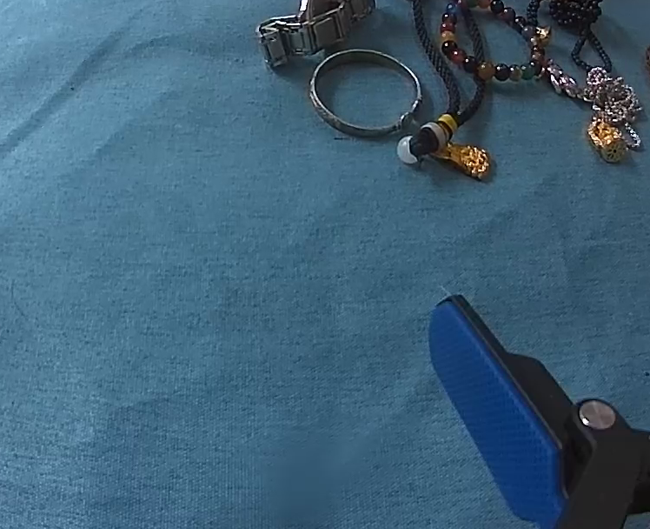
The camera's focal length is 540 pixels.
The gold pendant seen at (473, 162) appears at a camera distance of 0.198 meters.
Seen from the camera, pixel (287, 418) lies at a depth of 0.149 meters.
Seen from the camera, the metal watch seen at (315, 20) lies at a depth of 0.214 meters.
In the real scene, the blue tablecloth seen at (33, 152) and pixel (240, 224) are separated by 0.091 meters, point to point.
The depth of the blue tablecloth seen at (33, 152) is 0.185 meters.
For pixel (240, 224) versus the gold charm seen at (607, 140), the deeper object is the gold charm seen at (607, 140).
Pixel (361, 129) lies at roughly 0.203 meters from the camera.
